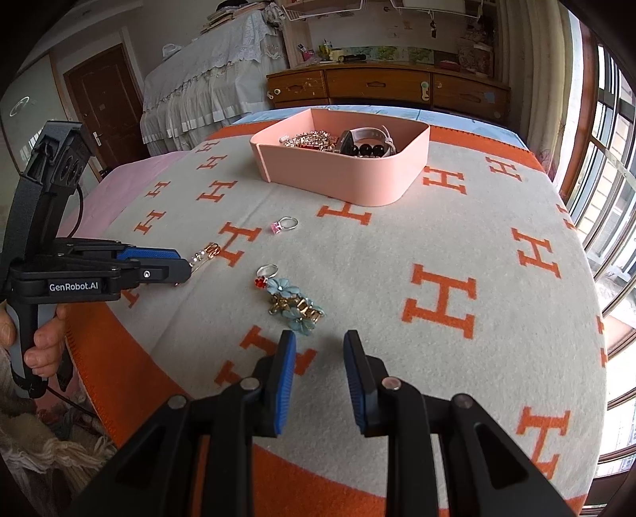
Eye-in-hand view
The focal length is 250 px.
What's the 3D distance the spot at pixel [452, 192] to the spot at pixel [445, 240]?
Answer:
7.1cm or so.
Relative to the camera, is the blue flower hair clip located at [292, 306] farther off than the spot at pixel [445, 240]?
Answer:
No.
What distance is the spot at pixel [452, 192] from the camera at?
Answer:
20.0cm.
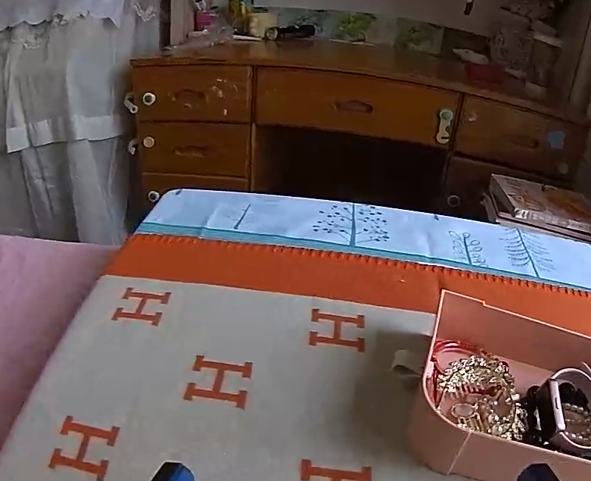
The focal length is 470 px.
What's the 3D distance the spot at pixel [514, 137] to the blanket located at [278, 463]?
Answer:
102.9cm or so.
Relative to the camera, is the spot at pixel [133, 228] farther off than the blanket located at [278, 463]?
Answer:
Yes.
What distance is the spot at pixel [186, 413] from the camera at?
Answer:
29.9cm.
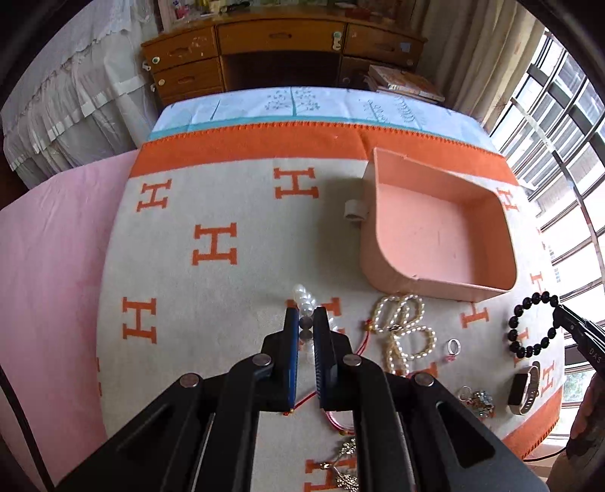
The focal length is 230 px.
What's the 3D distance the spot at pixel [207, 167] to the spot at pixel [264, 231]?
Answer:
11.9cm or so.
What distance is the spot at pixel [202, 328] from the camera at?
Answer:
18.5cm.
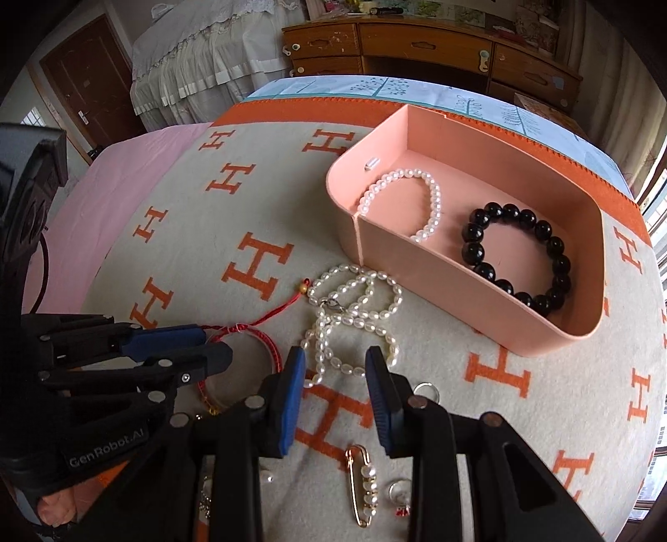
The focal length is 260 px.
What's the 3D distance the spot at pixel [292, 343] to the spot at pixel [161, 392]?
Answer:
8.3cm or so.
What distance is the spot at pixel [161, 194] from the camera at?
Answer:
24.9cm.
